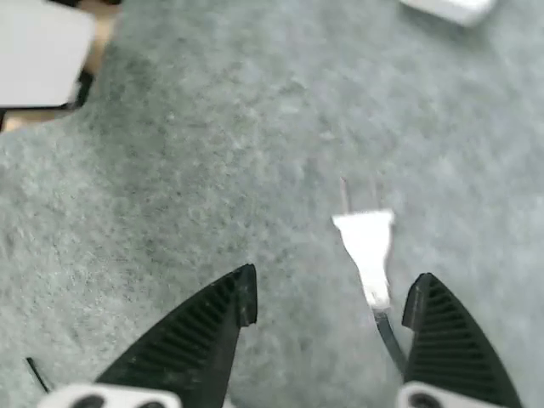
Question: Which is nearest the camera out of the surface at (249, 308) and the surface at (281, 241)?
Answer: the surface at (249, 308)

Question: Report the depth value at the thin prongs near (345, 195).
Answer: 173 mm

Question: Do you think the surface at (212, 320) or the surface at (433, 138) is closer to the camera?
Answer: the surface at (212, 320)

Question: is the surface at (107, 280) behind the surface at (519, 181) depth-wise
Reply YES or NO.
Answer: YES

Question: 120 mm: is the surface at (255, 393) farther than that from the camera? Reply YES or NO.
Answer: YES

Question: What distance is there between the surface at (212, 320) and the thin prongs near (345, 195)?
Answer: 95 mm

